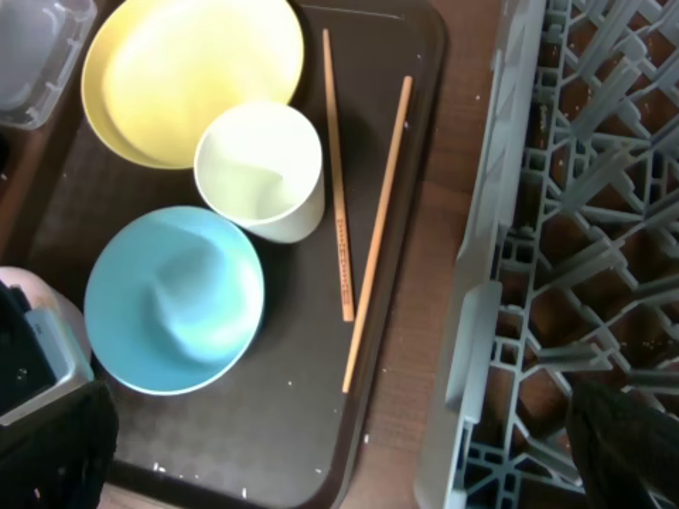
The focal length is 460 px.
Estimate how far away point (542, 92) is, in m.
0.326
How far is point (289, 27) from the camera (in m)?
0.367
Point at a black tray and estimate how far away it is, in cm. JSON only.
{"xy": [246, 443], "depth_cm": 30.7}
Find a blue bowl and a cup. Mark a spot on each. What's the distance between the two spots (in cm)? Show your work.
Blue bowl: at (174, 294), depth ≈ 33.6 cm
Cup: at (259, 176), depth ≈ 33.9 cm
Difference in the image plane ≈ 10.7 cm
Depth difference = 33.9 - 33.6 = 0.3 cm
Straight-line distance = √(difference in the image plane² + depth difference²) = √(10.7² + 0.3²) = 10.7 cm
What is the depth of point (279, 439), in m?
0.305
